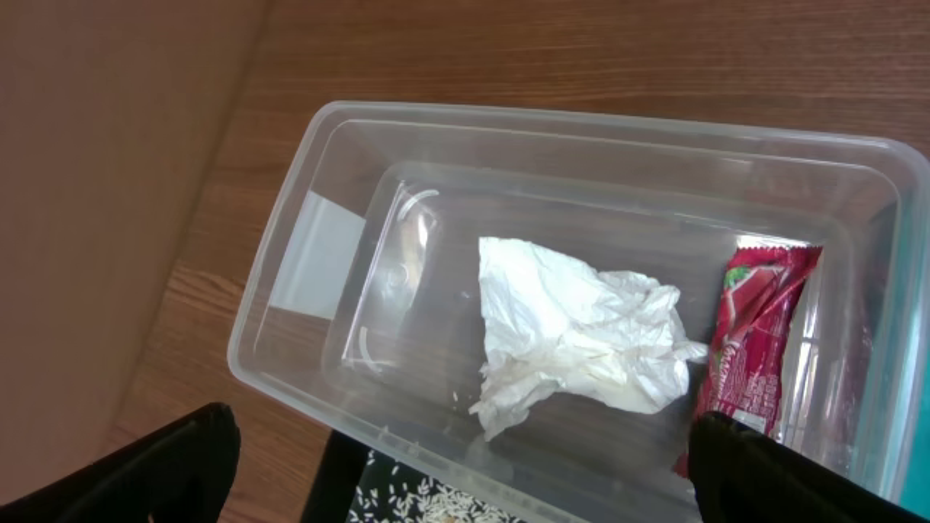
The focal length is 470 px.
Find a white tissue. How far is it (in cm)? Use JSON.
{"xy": [586, 339], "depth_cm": 27.0}
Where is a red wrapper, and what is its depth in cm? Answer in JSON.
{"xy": [766, 270], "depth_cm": 25.7}
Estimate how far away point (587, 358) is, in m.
0.27
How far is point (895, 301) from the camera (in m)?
0.17
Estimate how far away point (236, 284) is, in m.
0.46
